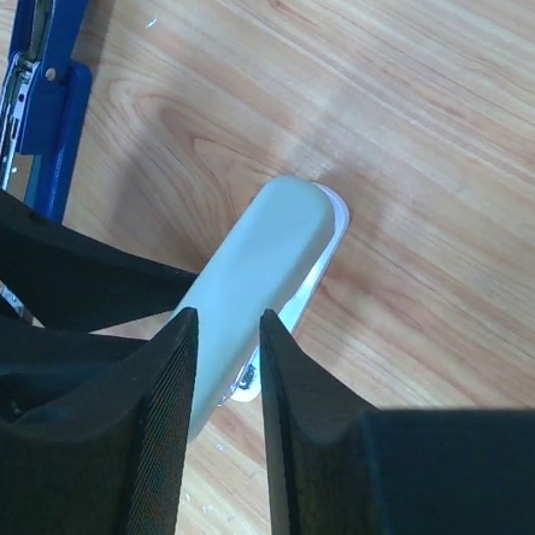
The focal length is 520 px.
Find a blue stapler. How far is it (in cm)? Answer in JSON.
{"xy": [45, 88], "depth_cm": 24.6}
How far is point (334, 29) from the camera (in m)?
0.201
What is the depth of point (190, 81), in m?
0.234
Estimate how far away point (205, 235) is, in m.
0.244
